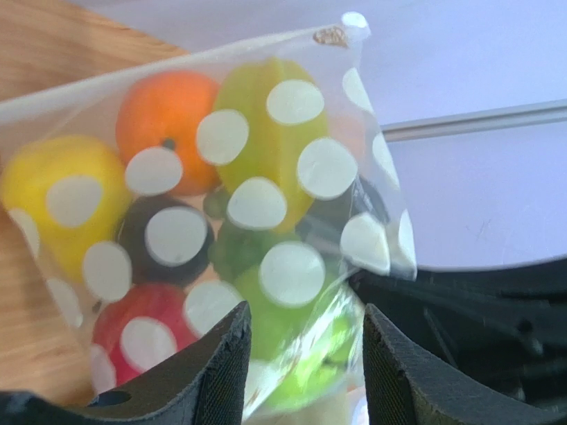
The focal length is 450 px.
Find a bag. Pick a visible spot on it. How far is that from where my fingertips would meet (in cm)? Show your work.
Where the fingertips would meet: at (306, 311), depth ~ 14.9 cm
Bag: at (193, 174), depth ~ 22.0 cm
Forward = object depth - fingertip depth = 22.0 - 14.9 = 7.1 cm
Right of the fingertips ~ -5.6 cm
Down from the fingertips ~ -5.8 cm
Distance = sqrt(forward**2 + right**2 + down**2) = sqrt(7.1**2 + (-5.6)**2 + (-5.8)**2) = 10.7 cm
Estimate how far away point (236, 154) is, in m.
0.218
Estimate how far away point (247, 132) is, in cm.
21.9
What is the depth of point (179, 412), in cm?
6.7
